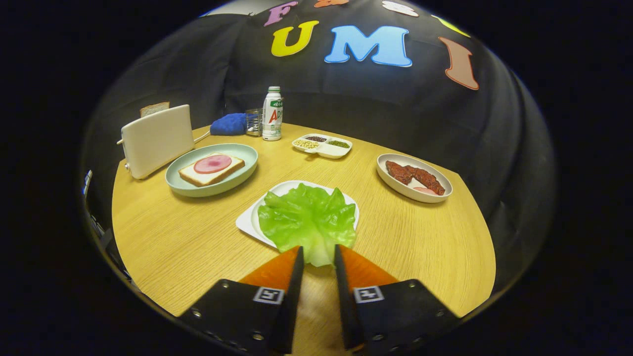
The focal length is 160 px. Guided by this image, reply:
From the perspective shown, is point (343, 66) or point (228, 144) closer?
point (228, 144)

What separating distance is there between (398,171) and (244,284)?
1.247ft

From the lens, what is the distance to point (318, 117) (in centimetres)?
68.2

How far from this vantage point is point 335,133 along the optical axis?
66.6cm

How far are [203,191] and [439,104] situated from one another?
740 mm

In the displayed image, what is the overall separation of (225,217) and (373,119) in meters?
0.602

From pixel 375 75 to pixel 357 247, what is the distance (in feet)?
2.195

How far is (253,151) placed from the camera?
0.339m

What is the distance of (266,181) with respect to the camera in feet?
0.996

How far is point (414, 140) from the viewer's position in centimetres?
51.3

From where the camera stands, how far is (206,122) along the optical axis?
34.86 inches

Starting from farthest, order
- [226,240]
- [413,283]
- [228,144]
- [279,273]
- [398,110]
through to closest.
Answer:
[398,110] > [228,144] > [226,240] > [279,273] > [413,283]

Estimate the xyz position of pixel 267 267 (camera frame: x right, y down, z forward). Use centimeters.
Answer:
(-3.8, 6.8, 9.7)

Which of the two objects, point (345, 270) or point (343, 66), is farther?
point (343, 66)

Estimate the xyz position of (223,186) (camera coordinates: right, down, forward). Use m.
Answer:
(-0.160, 0.003, 0.232)

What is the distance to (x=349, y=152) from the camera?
484mm

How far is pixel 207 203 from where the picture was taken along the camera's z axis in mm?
225

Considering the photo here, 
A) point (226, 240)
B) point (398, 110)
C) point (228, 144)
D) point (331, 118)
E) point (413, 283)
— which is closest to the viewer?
point (413, 283)

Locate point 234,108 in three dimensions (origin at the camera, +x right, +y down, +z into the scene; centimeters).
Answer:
(-66.4, -66.5, 97.6)

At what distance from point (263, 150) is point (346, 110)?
398mm

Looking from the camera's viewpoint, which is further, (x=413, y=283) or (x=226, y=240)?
(x=226, y=240)

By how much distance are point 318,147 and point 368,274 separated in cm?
40.6

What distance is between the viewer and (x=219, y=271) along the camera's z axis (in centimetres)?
13.1
